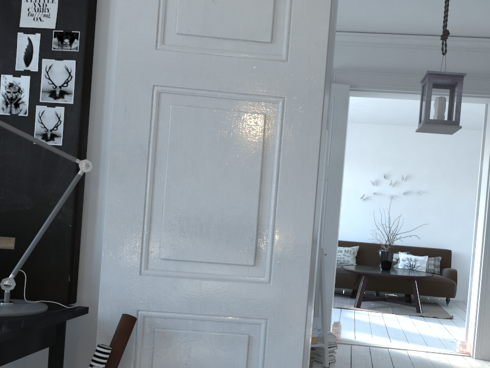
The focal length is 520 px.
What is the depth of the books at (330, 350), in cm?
417.2
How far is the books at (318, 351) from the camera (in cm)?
416.7
